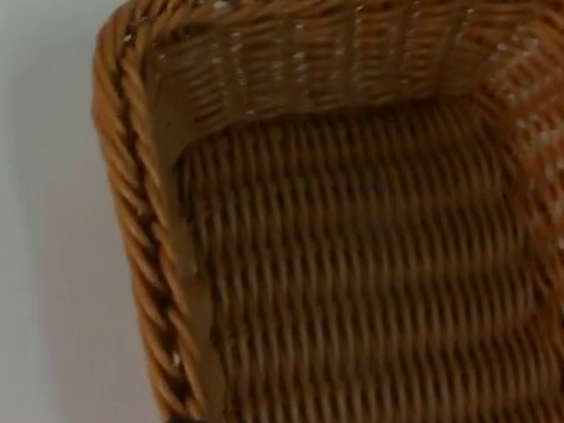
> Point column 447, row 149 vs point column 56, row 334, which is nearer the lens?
point column 56, row 334
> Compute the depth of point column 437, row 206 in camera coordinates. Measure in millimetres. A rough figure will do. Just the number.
332
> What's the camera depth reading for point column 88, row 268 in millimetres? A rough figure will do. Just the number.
302
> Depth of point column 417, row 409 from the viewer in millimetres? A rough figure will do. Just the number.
303
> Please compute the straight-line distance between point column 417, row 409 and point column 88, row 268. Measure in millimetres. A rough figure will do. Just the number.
126
